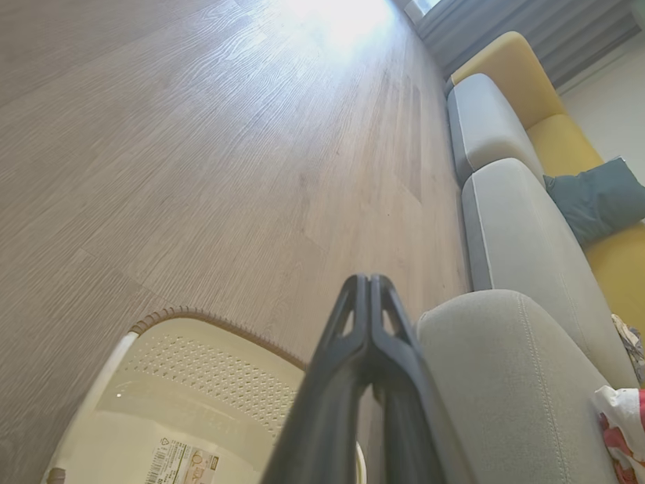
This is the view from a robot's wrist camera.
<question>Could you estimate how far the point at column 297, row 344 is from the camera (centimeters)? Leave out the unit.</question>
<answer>70.0</answer>
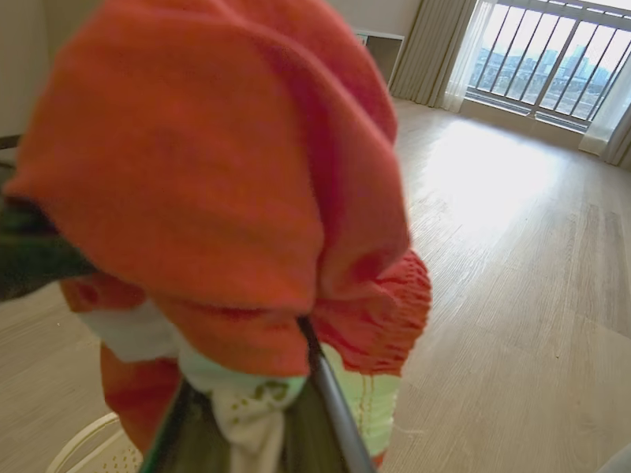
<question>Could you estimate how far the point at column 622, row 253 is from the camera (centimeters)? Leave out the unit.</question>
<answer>161.3</answer>
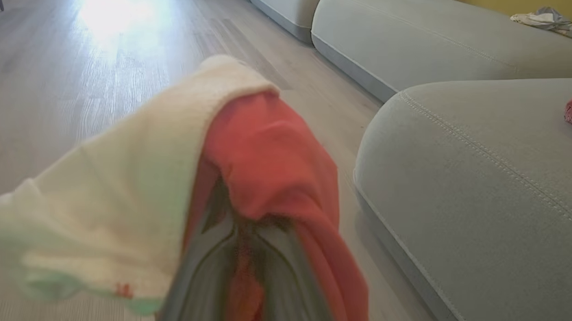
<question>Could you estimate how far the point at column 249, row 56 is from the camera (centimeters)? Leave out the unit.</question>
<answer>165.0</answer>
